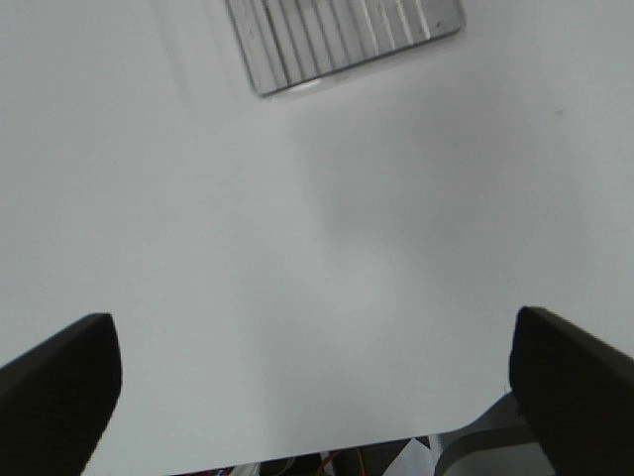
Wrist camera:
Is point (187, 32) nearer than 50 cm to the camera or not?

yes

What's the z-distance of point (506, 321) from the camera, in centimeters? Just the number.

33.2

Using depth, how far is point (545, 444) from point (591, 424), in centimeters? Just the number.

1.9

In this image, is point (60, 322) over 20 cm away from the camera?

yes

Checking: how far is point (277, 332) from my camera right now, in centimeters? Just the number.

36.1

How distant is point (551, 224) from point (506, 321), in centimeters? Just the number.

7.1

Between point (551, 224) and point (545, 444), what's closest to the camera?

point (545, 444)

